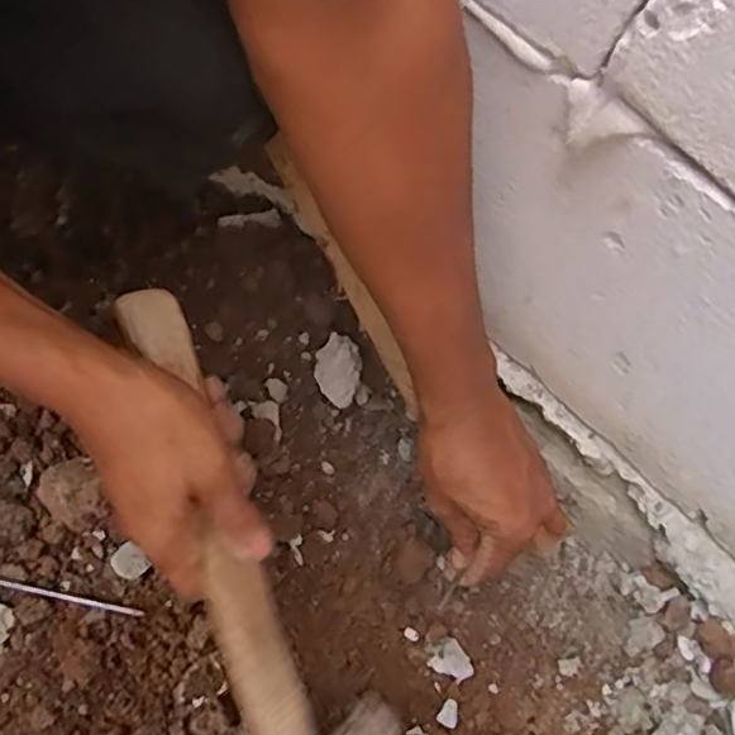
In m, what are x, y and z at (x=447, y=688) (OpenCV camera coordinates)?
(0.054, 0.219, 0.499)

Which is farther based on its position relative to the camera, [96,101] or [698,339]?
[698,339]

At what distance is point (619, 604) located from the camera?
0.528 meters

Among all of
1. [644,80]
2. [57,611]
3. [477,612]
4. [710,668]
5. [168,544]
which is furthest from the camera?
[477,612]

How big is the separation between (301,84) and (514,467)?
9.95 inches

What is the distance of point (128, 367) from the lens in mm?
343

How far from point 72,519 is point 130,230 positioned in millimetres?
215

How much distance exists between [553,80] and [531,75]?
1.1 centimetres

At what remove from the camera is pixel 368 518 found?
54.8 cm

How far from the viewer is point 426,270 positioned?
36.8 cm

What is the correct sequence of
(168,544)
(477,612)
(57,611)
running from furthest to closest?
(477,612) > (57,611) > (168,544)

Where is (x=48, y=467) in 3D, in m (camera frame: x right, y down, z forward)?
(-0.205, 0.064, 0.460)

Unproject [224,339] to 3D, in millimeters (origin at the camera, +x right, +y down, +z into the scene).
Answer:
(-103, -20, 526)

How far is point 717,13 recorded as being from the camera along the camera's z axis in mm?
284

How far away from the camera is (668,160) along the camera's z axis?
13.14 inches

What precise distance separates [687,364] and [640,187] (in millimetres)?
103

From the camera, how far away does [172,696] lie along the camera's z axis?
43.8 cm

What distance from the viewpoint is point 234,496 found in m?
0.367

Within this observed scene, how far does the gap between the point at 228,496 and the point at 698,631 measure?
1.037 ft

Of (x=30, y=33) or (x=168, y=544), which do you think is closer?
(x=30, y=33)

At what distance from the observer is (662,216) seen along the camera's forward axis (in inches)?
13.91

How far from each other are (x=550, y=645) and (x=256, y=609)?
0.246 metres

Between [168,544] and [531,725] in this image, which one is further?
[531,725]
